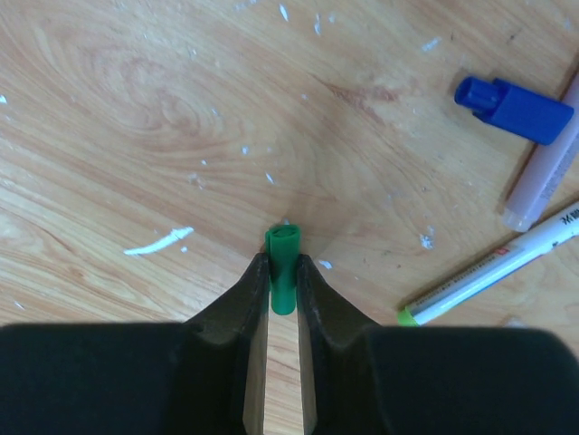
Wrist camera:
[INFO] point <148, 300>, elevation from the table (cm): 0
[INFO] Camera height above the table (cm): 12
